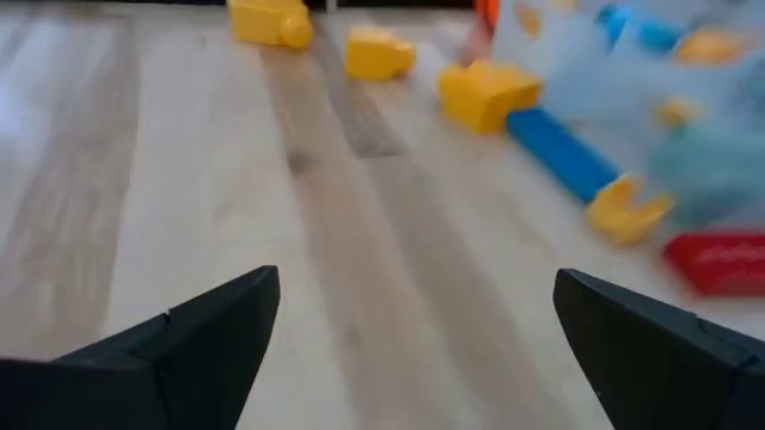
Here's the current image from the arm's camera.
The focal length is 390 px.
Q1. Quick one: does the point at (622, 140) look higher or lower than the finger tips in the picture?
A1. Higher

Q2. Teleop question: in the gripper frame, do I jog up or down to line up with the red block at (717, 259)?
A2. down

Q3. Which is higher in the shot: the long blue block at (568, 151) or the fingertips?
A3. The long blue block at (568, 151)

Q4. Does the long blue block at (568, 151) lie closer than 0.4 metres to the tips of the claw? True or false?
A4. True

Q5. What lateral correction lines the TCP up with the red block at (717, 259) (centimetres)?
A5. 16.1 to the right

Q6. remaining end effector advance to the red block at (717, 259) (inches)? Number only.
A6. 3.3

